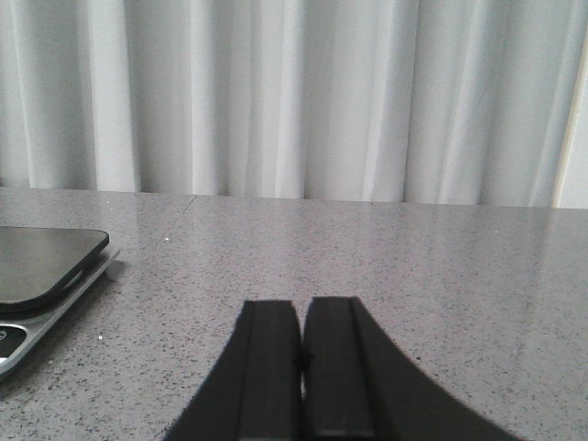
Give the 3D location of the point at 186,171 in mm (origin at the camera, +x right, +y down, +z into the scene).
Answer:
(-171, -63, 738)

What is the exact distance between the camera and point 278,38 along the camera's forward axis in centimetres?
67.1

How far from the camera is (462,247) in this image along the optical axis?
0.546 m

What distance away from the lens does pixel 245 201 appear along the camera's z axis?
2.274ft

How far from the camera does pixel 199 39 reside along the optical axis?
0.658 meters

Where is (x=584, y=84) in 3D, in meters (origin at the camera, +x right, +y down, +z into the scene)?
(0.441, -0.188, 0.684)

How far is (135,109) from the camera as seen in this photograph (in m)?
0.696

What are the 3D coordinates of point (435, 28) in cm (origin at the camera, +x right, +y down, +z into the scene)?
(21.1, -26.7, 67.0)

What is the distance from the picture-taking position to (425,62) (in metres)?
0.686

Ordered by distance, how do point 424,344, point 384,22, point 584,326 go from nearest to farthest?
point 424,344
point 584,326
point 384,22

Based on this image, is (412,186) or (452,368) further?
(412,186)

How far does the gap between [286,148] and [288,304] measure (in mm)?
621

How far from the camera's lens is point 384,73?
67.2 centimetres

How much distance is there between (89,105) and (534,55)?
68.5 centimetres

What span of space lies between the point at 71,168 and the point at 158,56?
0.231 m

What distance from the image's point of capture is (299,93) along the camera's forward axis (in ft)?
2.247

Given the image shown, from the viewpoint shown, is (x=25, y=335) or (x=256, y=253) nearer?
(x=25, y=335)

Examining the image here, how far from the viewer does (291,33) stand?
0.653 metres

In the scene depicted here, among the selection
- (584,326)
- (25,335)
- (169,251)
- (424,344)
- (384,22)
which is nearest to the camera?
(25,335)

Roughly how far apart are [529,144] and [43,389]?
72.1cm

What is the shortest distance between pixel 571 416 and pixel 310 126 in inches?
20.74

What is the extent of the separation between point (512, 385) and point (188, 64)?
1.934 feet
